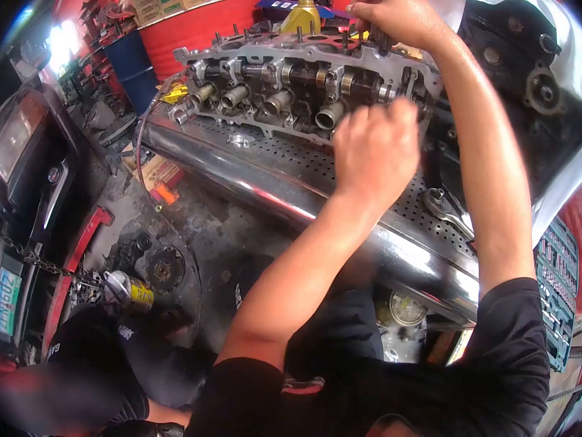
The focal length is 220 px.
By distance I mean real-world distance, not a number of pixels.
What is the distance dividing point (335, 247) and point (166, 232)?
1.067 m

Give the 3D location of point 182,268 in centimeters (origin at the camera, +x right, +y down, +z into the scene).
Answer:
(-49.6, 22.2, 91.7)

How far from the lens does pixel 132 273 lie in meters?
0.915

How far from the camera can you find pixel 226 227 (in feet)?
3.430

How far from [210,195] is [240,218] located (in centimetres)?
21.9

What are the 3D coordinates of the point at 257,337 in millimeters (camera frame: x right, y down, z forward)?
(-43, 145, 245)

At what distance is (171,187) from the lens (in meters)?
1.150

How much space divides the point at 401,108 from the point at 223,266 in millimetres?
917

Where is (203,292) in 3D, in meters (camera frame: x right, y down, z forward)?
(-0.381, 0.315, 0.885)

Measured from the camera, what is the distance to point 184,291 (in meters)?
0.876

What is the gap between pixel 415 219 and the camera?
32.0 centimetres

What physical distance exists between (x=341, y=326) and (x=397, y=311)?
0.257m

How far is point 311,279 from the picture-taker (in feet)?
0.793

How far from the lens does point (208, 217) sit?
1.062m

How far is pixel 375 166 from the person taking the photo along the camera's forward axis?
193mm

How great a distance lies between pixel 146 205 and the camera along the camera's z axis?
1144 mm
